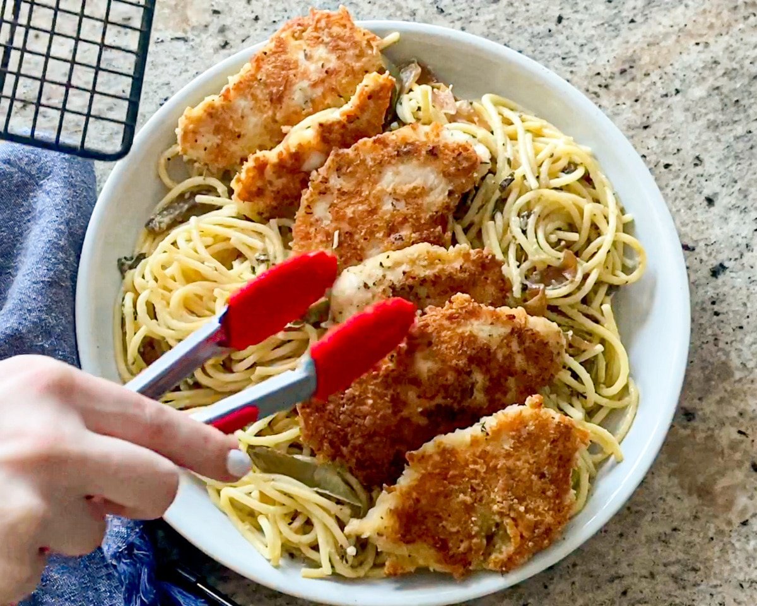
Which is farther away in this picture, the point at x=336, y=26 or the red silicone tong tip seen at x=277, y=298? The point at x=336, y=26.
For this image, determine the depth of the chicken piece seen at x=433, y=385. 0.613 m.
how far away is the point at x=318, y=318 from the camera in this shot 0.656 m.
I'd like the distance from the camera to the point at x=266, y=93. 0.665 m.
